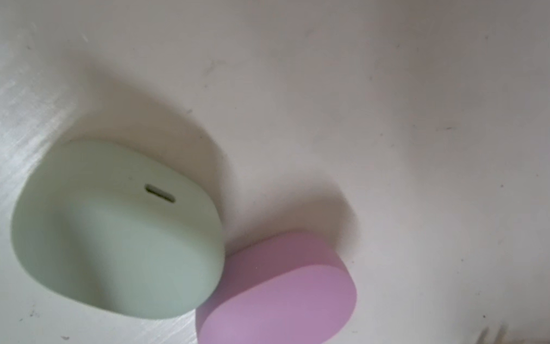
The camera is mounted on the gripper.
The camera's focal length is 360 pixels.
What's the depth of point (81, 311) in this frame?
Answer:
13 centimetres
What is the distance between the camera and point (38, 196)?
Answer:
9 centimetres
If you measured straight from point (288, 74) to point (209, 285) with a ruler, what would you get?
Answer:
7 centimetres
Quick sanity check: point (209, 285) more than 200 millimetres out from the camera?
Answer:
Nope
